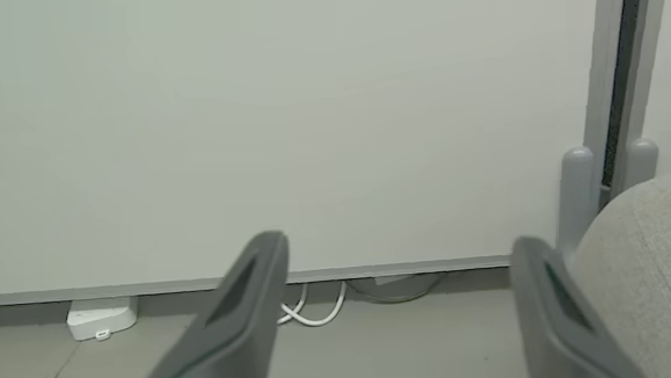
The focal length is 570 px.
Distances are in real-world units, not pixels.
Input: I want to know how far the point at (597,171) is from the point at (122,99).
Output: Approximately 599 millimetres.
Input: For the point at (435,57) and the point at (73,224), whose distance to the camera is larger?
Output: The farther one is the point at (73,224).
Input: depth from camera for the point at (597,171)
Output: The camera is 707 millimetres from the point at (597,171).
Input: I want to know how far the point at (394,193) is from the camera.
Output: The point at (394,193) sits about 746 millimetres away.
